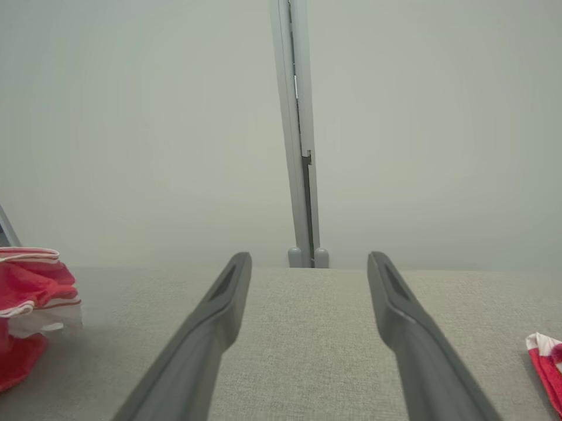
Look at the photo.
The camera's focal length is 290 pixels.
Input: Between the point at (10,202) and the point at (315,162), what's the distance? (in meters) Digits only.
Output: 1.011
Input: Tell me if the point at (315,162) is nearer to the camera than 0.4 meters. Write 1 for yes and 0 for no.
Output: 0
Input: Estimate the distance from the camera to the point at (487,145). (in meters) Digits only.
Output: 0.592
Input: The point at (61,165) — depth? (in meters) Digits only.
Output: 0.881
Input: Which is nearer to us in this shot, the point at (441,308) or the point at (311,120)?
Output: point at (441,308)
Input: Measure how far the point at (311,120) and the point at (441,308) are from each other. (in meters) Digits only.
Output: 0.484
